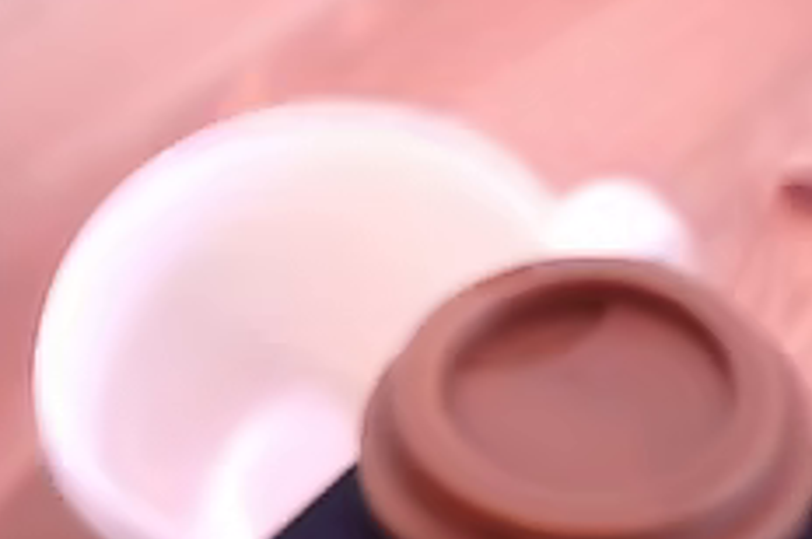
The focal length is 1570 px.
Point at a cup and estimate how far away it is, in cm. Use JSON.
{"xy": [236, 299], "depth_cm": 27.4}
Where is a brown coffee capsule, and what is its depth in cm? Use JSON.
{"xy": [593, 449], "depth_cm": 10.1}
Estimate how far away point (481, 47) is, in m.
0.378
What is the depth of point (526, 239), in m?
0.247
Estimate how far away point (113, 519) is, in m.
0.214
